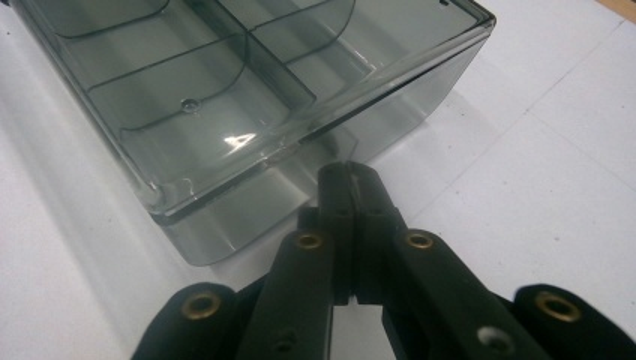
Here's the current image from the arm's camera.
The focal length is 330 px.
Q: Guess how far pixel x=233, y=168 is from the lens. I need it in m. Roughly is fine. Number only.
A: 0.07
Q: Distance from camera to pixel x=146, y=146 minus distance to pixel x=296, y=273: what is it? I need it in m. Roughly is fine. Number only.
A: 0.06
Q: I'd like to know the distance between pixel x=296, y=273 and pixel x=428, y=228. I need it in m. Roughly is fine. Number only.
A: 0.08
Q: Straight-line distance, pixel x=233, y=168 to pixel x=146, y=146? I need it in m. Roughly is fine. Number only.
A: 0.07
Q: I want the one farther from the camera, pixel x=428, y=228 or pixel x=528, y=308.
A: pixel x=428, y=228
